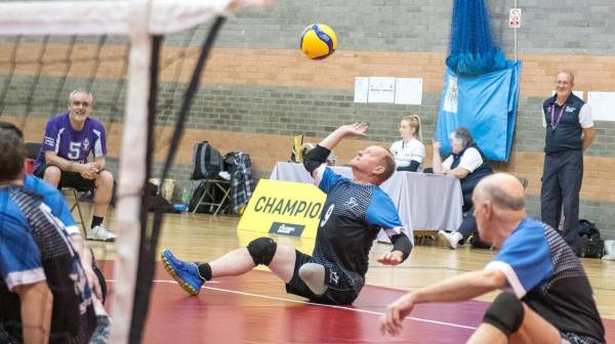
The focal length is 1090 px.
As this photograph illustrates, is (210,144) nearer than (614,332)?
No

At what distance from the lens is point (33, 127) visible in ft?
63.7

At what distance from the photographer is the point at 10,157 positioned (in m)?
3.88

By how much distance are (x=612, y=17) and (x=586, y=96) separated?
45.6 inches

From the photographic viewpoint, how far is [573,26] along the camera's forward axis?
51.2 feet

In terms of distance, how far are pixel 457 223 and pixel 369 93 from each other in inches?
141

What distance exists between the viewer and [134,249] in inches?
129

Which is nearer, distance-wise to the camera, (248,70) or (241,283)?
(241,283)

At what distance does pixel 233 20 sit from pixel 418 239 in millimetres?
6066

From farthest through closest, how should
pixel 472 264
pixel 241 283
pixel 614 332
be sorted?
pixel 472 264
pixel 241 283
pixel 614 332

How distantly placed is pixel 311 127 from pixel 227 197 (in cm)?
185

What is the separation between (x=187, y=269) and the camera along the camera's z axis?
7359mm

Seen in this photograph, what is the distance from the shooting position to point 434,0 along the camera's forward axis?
16891 mm

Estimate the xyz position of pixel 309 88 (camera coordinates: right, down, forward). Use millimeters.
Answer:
(26, -1392, 18141)

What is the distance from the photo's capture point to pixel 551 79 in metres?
15.7

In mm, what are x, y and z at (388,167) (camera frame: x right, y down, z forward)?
(560, -32, 7477)

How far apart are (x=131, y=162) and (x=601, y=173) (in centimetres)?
1290

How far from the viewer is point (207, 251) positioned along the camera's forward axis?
1089 cm

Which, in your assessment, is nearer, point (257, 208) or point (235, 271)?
point (235, 271)

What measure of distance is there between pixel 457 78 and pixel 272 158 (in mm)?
3662

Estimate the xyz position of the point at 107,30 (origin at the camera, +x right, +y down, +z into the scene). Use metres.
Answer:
(-0.66, -0.46, 3.56)

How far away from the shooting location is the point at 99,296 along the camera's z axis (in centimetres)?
452

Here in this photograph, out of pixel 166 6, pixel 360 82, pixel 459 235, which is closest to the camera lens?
pixel 166 6
